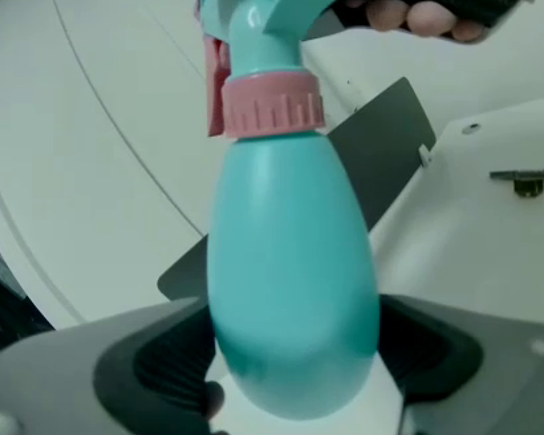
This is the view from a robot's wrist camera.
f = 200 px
[request] Check whether the spray bottle at (293, 284) lies at a greater depth than the point at (451, 280).
A) Yes B) No
[reply] B)
[request] What depth would a depth sensor at the camera report for the point at (431, 122)?
A) 23 inches B) 11 inches
[reply] A)
[request] What's the camera's distance to the point at (299, 248)?
A) 3 inches B) 2 inches
[reply] B)
[request] Please determine how far apart the point at (394, 36) and the spray bottle at (293, 284) are.
A) 35 inches B) 18 inches
[reply] A)
[request] What's the depth of the point at (340, 150) in this frame?
A) 15 inches B) 10 inches
[reply] A)
[request] Which of the two, the point at (191, 66) or the point at (376, 207), is further from the camera?
A) the point at (191, 66) B) the point at (376, 207)
[reply] A)
[request] Estimate the true distance between the point at (299, 248) and the point at (191, 66).
A) 4 inches B) 15 inches C) 8 inches D) 28 inches
[reply] D)
[request] Distance of the point at (394, 36) from the lens?
A) 18 inches B) 32 inches C) 10 inches
[reply] A)
